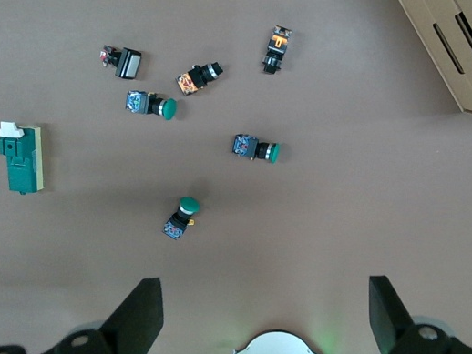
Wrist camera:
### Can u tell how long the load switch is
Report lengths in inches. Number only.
4.9

